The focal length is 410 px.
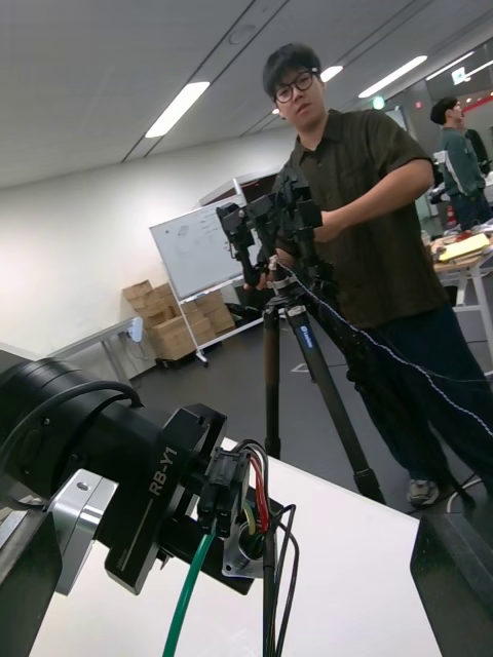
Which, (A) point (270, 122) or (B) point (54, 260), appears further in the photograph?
(A) point (270, 122)

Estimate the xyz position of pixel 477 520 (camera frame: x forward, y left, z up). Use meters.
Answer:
(1.497, -0.886, -0.718)

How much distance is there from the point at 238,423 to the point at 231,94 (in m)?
3.93

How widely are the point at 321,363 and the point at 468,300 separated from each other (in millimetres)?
2144

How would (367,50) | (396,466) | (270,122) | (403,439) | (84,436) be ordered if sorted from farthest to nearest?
(270,122), (367,50), (396,466), (403,439), (84,436)

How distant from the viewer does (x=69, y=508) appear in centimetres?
17.2

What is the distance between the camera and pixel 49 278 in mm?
5055

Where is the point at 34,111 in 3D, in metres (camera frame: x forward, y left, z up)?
(3.581, 1.851, 1.962)

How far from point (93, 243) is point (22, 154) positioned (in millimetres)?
1333

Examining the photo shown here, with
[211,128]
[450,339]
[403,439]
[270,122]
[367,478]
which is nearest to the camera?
[367,478]

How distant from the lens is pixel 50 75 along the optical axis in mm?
3164

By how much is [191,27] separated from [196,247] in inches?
90.64

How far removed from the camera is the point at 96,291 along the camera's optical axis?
17.355ft

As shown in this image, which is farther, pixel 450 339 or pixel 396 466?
pixel 396 466

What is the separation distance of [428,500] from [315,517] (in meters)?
1.24

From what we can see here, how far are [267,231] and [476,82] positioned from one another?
19.160ft

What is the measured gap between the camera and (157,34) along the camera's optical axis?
3146 mm

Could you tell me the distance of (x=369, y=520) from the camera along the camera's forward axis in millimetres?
639

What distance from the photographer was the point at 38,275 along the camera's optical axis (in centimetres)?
499.7

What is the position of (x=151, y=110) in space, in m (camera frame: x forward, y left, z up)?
(4.423, 0.985, 2.425)

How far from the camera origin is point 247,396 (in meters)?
3.50

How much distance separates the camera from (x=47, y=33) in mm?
2717

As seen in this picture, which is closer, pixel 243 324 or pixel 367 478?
pixel 367 478
